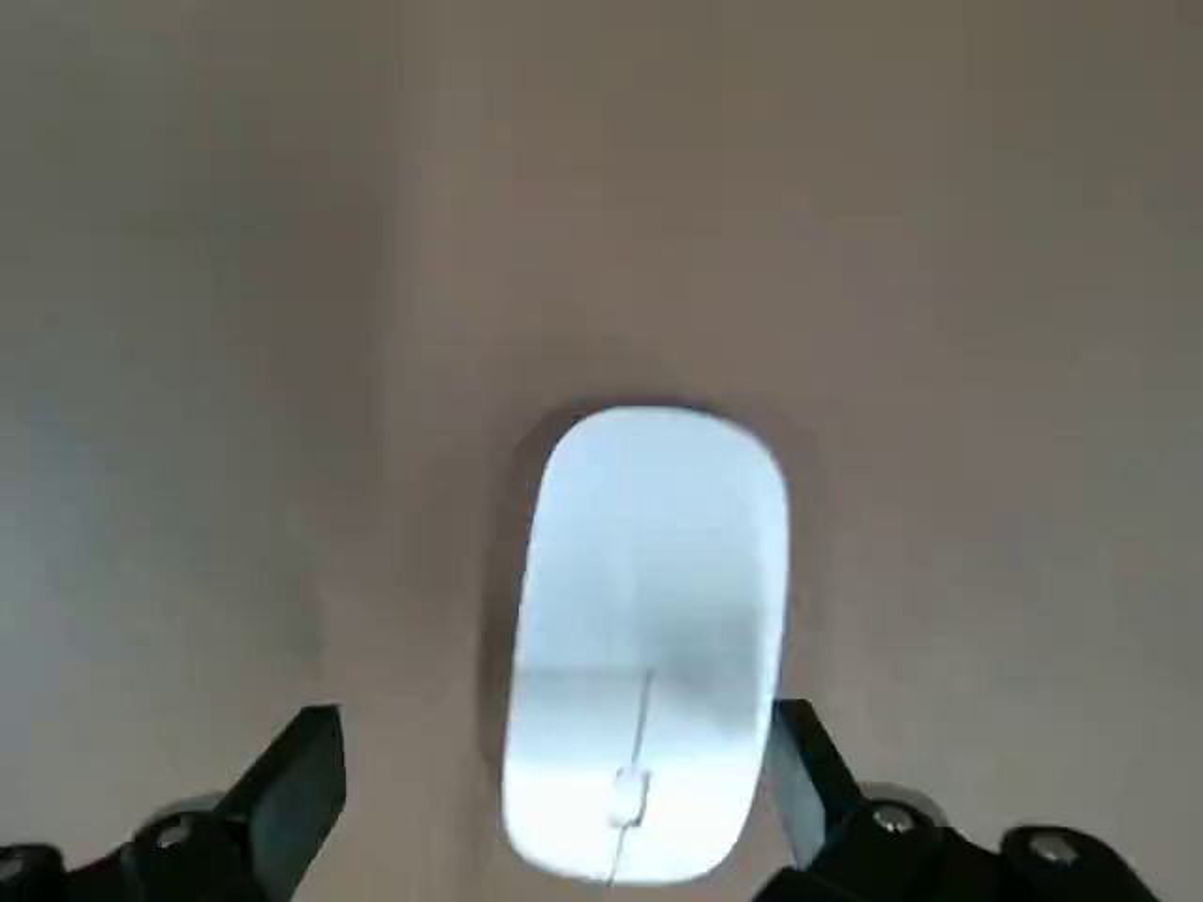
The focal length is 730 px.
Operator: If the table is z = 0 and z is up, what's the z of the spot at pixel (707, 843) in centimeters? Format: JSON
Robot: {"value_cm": 1.7}
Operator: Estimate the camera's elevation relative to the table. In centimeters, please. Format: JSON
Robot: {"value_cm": 18.2}
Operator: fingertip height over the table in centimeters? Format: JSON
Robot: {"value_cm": 2.7}
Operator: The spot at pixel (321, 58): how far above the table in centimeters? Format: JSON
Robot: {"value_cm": 0.0}
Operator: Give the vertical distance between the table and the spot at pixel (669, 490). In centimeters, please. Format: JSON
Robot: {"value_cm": 1.6}
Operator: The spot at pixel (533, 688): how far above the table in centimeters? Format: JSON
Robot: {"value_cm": 2.0}
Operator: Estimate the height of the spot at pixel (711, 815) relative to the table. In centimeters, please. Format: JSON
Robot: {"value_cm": 1.8}
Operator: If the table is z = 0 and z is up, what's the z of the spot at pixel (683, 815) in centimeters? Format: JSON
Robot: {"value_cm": 1.9}
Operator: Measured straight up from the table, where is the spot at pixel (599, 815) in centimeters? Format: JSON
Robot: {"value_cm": 1.8}
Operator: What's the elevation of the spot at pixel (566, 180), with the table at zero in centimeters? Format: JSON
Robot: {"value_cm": 0.0}
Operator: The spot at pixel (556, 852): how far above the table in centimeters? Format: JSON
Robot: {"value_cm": 1.6}
